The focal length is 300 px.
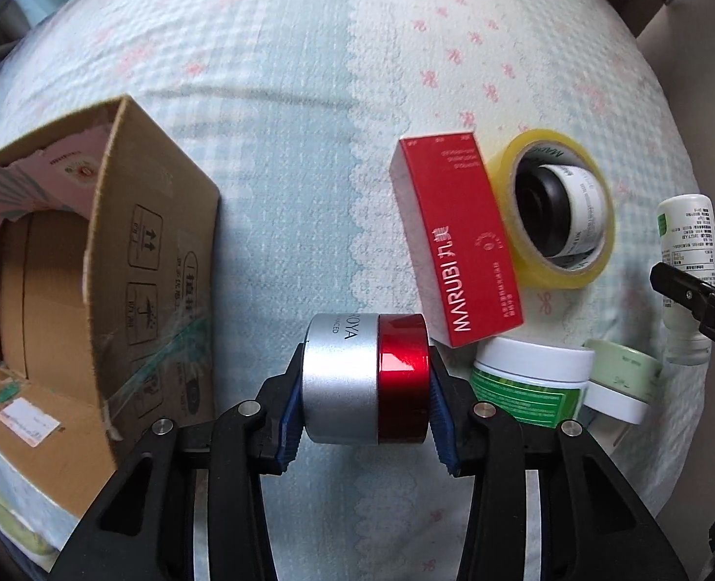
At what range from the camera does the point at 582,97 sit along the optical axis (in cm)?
16.9

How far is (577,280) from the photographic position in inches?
5.17

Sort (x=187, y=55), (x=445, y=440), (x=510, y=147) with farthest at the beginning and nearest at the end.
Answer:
1. (x=187, y=55)
2. (x=510, y=147)
3. (x=445, y=440)

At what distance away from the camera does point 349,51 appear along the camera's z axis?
157 mm

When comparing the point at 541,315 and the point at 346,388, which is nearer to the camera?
the point at 346,388

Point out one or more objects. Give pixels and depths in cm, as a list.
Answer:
- shiny red-and-silver cylindrical jar (364, 378): 9.4 cm

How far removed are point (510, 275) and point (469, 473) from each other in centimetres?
9.5

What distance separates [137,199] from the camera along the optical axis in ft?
0.255

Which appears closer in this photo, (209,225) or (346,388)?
(346,388)

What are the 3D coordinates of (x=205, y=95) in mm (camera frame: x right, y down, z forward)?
(-104, -128, 151)

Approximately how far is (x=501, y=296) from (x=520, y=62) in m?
0.204

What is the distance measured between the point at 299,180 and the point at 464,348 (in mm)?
135

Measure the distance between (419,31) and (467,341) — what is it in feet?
0.727

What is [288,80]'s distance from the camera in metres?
0.155

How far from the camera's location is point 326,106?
158mm

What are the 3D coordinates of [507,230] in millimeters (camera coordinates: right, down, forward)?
(71, -28, 129)

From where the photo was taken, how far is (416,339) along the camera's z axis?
102mm

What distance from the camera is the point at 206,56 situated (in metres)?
0.150
